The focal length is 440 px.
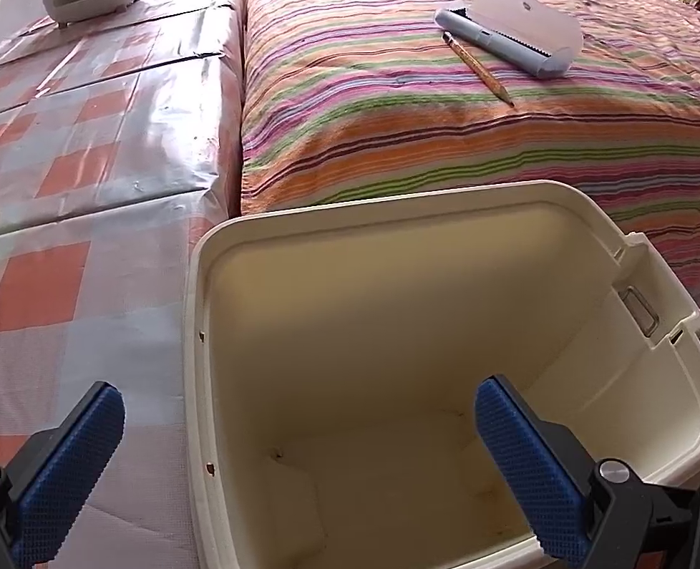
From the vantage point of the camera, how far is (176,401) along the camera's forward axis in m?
0.148

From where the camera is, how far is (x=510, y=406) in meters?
0.098

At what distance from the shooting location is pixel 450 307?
246 millimetres

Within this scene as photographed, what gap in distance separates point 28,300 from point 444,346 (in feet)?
0.773

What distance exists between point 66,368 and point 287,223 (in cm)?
11.9

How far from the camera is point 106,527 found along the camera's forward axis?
11.3cm

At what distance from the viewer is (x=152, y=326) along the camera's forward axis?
0.558 feet

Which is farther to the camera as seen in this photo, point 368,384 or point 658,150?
point 658,150

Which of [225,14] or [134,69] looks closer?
[134,69]

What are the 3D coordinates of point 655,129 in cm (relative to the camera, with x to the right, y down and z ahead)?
(29.5, -13.9, 32.5)

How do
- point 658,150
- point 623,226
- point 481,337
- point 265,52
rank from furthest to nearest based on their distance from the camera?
point 265,52, point 623,226, point 658,150, point 481,337

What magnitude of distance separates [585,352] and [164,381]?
0.223 metres

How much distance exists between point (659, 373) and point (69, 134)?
1.419ft

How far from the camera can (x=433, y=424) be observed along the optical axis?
1.005ft

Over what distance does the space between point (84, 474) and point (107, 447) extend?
1.3cm

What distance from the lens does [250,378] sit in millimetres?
230

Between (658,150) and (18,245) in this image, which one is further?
(658,150)

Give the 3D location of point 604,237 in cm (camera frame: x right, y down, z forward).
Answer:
(14.0, -2.3, 21.1)

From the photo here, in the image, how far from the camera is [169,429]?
0.140 metres

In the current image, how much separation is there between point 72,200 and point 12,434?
6.08 inches

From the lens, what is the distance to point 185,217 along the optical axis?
0.709 ft

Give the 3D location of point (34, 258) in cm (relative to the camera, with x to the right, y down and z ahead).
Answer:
(-17.1, -1.2, 19.6)

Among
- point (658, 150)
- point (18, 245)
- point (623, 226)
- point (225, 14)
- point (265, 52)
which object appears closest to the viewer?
point (18, 245)
